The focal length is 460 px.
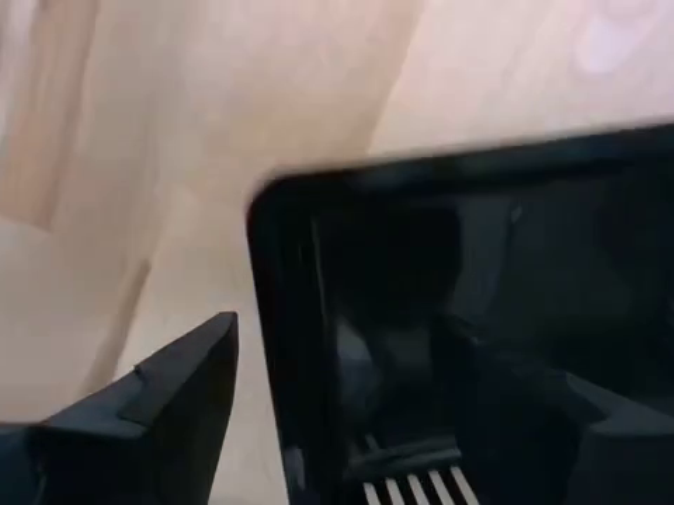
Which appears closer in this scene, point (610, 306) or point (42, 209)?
point (42, 209)

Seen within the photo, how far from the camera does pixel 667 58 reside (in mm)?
146

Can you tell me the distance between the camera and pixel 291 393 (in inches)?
5.76

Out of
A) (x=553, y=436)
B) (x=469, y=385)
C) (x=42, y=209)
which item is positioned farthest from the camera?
(x=42, y=209)

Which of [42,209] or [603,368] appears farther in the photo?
[603,368]

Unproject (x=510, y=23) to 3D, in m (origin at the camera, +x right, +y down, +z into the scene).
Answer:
(0.049, -0.065, 0.134)

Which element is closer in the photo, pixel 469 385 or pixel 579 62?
pixel 469 385

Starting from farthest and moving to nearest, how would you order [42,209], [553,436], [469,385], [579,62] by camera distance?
[579,62] → [42,209] → [469,385] → [553,436]

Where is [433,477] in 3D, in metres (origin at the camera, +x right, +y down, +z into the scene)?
(0.033, 0.078, 0.158)

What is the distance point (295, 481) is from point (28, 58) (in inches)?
5.87

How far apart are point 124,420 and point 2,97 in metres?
0.103

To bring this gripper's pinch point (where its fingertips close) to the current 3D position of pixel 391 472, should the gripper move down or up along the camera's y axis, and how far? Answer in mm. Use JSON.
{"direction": "down", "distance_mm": 55}

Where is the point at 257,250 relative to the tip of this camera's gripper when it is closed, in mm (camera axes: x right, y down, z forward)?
(-25, -21, 25)

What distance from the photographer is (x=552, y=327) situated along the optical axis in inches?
6.08

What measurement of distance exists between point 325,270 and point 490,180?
57mm

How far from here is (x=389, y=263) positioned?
0.142m

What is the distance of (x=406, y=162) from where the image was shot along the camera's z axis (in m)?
0.137

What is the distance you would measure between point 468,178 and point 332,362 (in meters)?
0.071

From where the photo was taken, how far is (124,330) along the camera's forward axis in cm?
13.4

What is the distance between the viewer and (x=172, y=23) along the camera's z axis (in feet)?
0.380

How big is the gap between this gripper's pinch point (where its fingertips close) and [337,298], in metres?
0.033

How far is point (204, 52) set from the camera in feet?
0.391

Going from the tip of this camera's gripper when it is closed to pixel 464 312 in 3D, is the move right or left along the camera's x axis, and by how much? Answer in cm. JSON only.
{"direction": "right", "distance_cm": 3.9}

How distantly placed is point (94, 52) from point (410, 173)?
9.2 centimetres

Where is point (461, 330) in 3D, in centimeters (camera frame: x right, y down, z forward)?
(2.5, 1.6, 9.6)

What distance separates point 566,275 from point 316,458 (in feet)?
0.332

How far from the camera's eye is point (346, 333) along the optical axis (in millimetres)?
145
